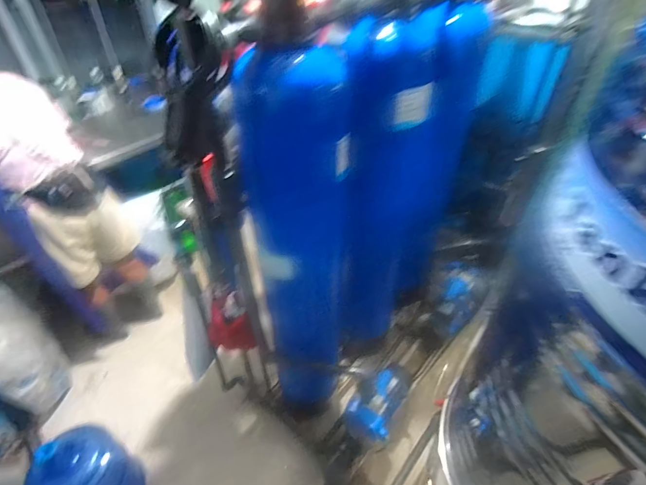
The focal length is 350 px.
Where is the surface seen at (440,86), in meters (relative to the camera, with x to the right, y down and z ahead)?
(0.406, -0.542, 1.217)

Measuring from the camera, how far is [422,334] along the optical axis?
1.72m

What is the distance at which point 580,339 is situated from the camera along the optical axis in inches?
19.14

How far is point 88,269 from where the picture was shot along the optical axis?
142.8 cm

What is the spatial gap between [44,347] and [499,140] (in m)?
2.30

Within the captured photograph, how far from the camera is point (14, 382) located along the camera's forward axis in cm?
136.3

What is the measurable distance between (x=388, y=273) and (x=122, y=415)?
1428mm

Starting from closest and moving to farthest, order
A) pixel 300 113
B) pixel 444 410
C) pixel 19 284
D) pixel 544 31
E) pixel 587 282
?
pixel 587 282 < pixel 300 113 < pixel 444 410 < pixel 544 31 < pixel 19 284

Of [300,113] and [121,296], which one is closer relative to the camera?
[300,113]

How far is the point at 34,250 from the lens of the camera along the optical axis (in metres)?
1.32

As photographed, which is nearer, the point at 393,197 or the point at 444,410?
the point at 444,410

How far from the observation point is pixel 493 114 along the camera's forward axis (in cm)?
173.1

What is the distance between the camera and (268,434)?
151.4 centimetres

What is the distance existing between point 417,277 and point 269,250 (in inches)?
35.89

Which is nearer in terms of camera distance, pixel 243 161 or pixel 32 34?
pixel 243 161

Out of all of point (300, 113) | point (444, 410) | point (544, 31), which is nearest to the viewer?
point (300, 113)

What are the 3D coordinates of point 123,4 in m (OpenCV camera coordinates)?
(-0.985, -1.178, 1.735)

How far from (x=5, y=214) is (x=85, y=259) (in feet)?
0.98

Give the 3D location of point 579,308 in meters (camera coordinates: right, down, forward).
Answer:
(0.351, 0.089, 0.479)

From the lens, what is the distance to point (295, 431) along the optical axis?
1.50 m

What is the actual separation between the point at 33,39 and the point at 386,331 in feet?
7.18

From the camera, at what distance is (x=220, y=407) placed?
1.52 m

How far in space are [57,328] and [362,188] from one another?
1.54 meters
